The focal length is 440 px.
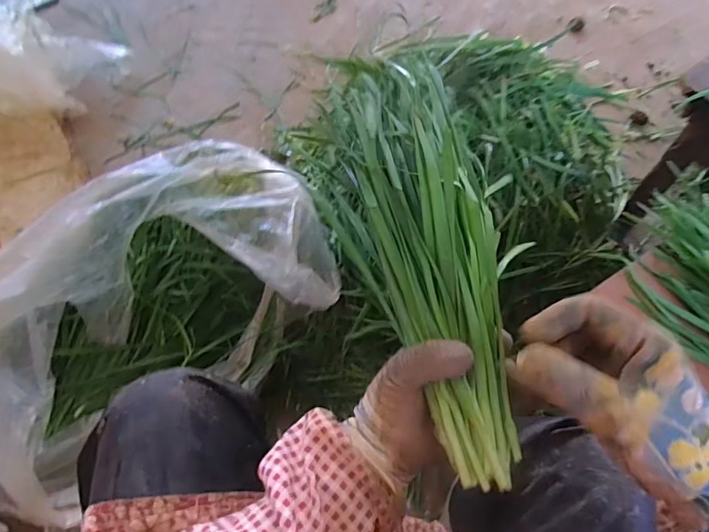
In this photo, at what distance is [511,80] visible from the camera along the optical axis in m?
0.76

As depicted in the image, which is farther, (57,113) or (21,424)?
(57,113)

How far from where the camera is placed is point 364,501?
0.974 ft

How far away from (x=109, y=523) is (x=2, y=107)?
3.570 ft

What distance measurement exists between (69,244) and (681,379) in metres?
0.73

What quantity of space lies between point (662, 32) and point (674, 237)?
3.966 feet

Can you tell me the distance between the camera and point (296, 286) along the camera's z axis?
689mm

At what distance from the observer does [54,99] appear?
3.655ft

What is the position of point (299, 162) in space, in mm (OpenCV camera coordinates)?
(-127, -243, 1063)

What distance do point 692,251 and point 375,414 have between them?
0.44 meters

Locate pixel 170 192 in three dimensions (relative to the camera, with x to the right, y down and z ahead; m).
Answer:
(-0.281, -0.114, 0.709)

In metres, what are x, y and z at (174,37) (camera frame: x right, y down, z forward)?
(-0.494, -0.631, 1.272)

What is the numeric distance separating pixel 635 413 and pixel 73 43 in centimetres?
134.2

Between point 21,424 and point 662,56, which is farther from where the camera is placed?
point 662,56

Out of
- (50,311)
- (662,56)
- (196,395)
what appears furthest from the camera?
(662,56)

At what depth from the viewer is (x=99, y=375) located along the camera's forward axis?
75.2 centimetres

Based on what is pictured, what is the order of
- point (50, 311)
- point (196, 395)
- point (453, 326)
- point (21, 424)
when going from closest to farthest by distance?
point (453, 326) < point (196, 395) < point (21, 424) < point (50, 311)

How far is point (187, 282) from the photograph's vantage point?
0.75 metres

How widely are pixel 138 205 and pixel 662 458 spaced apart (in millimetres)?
681

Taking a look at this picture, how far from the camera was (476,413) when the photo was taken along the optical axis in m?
0.29

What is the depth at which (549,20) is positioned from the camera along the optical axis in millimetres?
1326

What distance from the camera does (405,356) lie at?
0.30m

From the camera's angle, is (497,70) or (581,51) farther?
(581,51)
